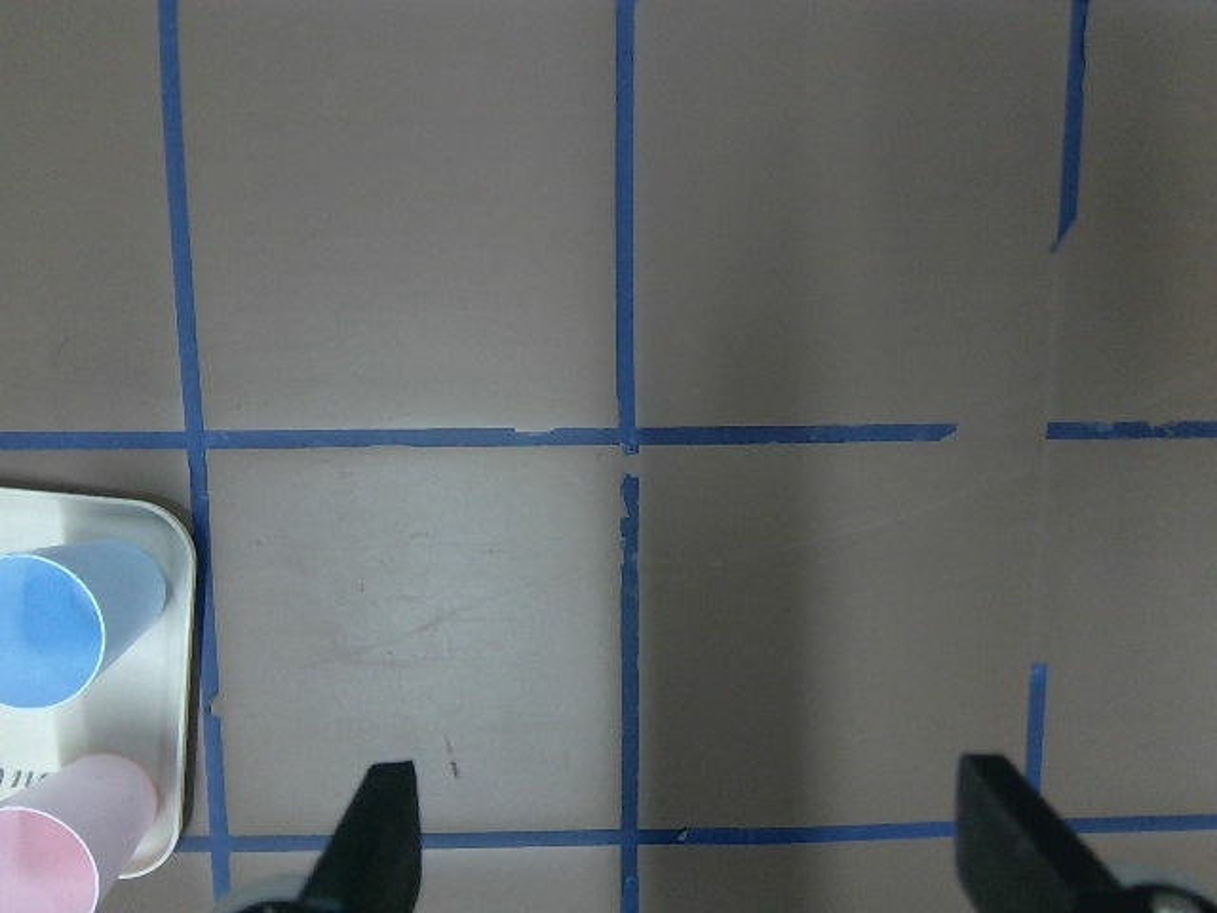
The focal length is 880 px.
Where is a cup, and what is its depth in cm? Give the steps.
Pixel: (69, 647)
Edge pixels: (82, 543), (82, 691)
Size in pixels = 691 − 543 = 148 px
Physical size ≈ 7.5 cm
Distance = focal length × physical size / size in pixels = 880 × 7.5 / 148 = 44.6 cm
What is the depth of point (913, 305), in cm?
48.9
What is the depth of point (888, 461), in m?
0.499
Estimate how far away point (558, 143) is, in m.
0.473
